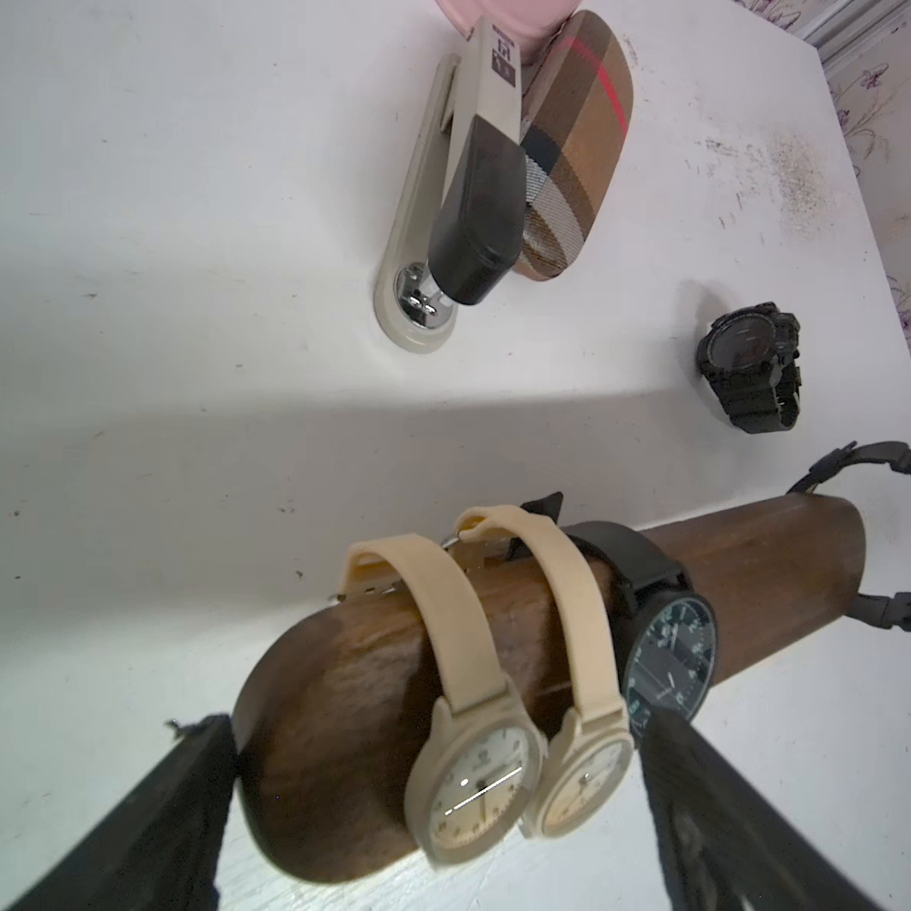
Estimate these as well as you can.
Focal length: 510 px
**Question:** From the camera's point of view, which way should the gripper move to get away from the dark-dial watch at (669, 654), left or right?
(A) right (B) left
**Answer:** (B) left

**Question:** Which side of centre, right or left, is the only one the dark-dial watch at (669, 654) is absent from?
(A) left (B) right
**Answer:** (A) left

